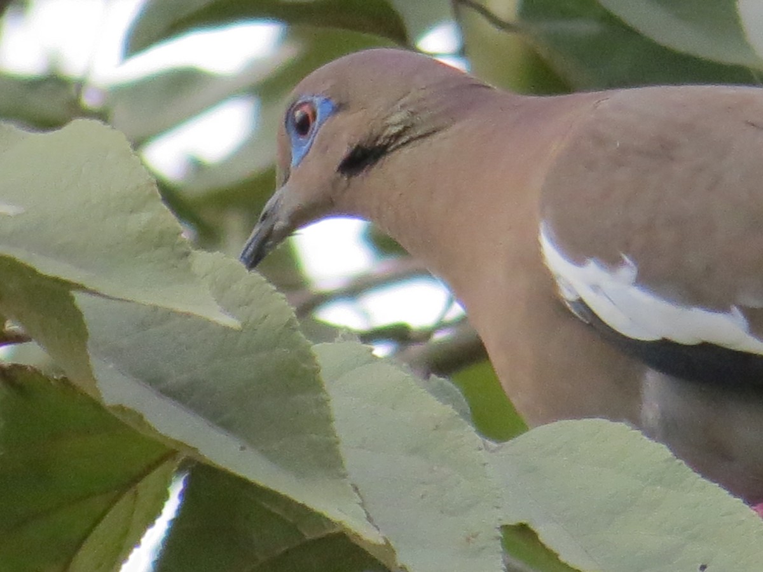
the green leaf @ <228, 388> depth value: 45 cm.
